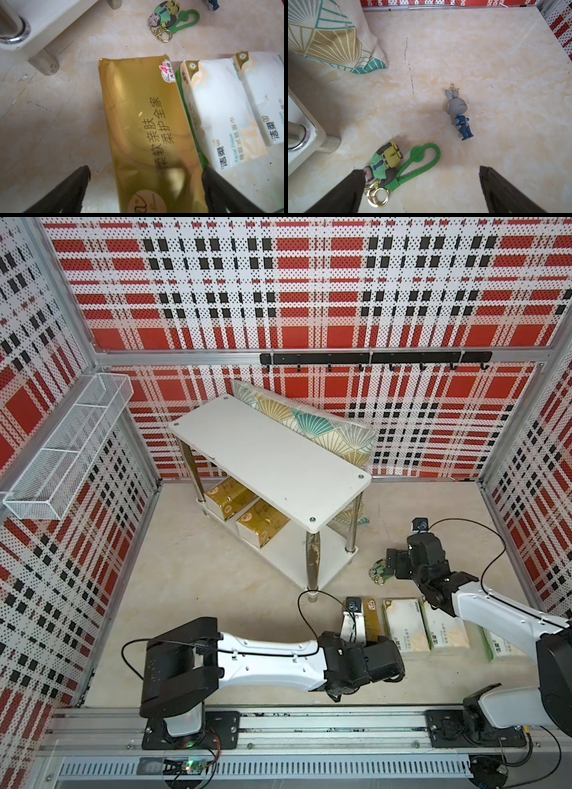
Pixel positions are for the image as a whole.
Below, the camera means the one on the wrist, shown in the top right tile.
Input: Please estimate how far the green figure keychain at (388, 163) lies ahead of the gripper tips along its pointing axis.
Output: That'd be 63 millimeters.
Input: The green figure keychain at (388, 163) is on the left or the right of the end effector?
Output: Confirmed: left.
